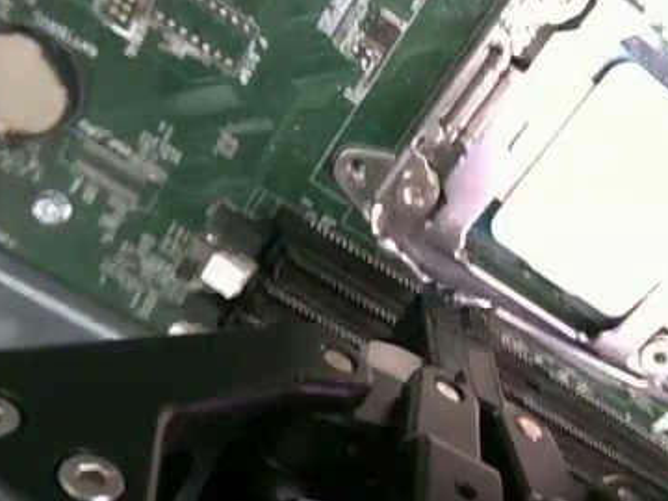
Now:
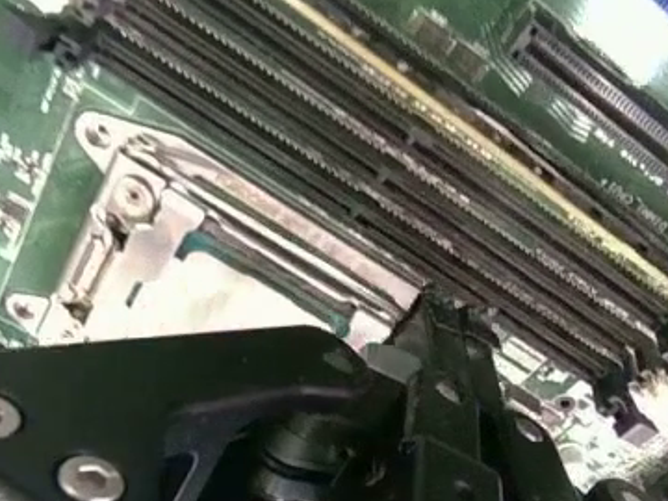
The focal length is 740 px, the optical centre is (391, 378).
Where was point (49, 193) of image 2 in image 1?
[432, 8]
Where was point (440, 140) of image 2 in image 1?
out of view
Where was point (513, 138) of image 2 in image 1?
out of view
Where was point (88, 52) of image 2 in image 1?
out of view
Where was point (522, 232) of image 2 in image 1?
out of view
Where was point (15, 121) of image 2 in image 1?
out of view
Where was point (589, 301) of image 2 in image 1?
out of view
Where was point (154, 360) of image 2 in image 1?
on the gripper
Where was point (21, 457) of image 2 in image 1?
on the gripper
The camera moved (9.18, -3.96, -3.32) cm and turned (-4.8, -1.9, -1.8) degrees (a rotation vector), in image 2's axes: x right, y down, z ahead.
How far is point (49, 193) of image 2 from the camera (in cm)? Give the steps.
Same point in image 1: (432, 8)
Lens distortion: small
Corrected for the turn = (432, 8) rotated by (4.8, 1.9, 1.8) degrees = (472, -72)
Parallax in x = 472 − 49 = 423 px
Pixels from centre = 472 − 391 = 81 px
Depth = (focal length × move right − pixels from centre × move ahead) / parallax = (740 × 9.18 − 81 × (-3.32)) / 423 = (6793.2 − (-268.92)) / 423 = 7062.12 / 423 = 16.7 cm
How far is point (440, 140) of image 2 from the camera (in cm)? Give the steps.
Same point in image 1: out of view, so can't triangulate
Depth ≈ 14.6 cm
